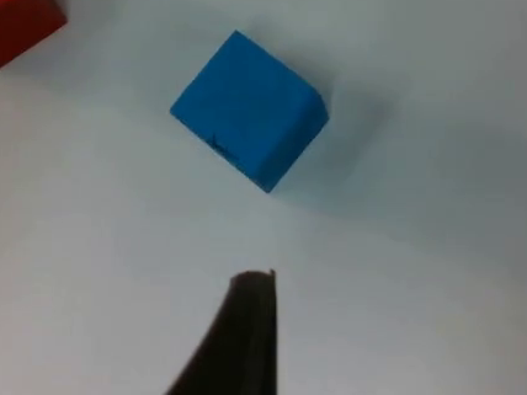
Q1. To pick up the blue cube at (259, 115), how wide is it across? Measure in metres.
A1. The width of the blue cube at (259, 115) is 0.062 m.

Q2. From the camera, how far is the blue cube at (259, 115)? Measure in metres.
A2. Along the camera's viewing axis, the blue cube at (259, 115) is 0.330 m out.

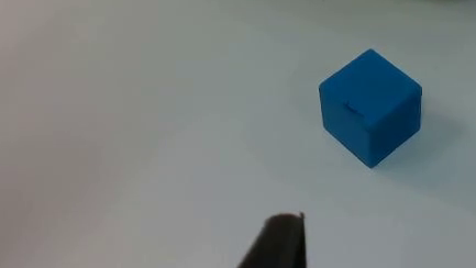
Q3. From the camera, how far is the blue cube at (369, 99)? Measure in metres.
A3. Along the camera's viewing axis, the blue cube at (369, 99) is 0.434 m out.

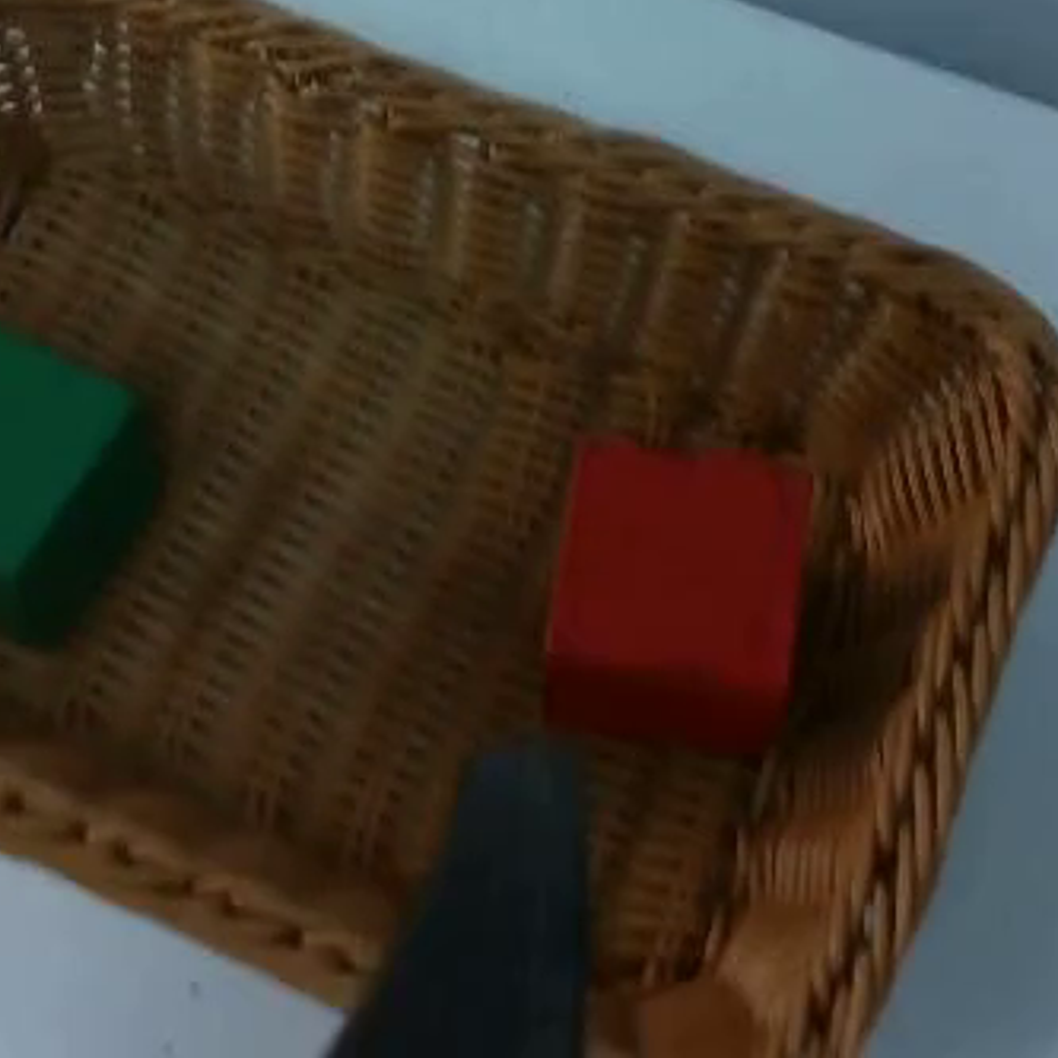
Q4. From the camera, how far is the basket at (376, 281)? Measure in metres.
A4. Along the camera's viewing axis, the basket at (376, 281) is 0.479 m out.

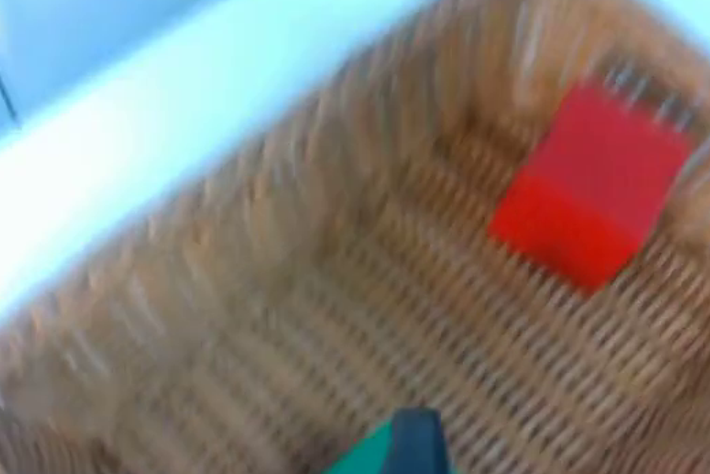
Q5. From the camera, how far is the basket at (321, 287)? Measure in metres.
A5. Along the camera's viewing axis, the basket at (321, 287) is 0.328 m out.

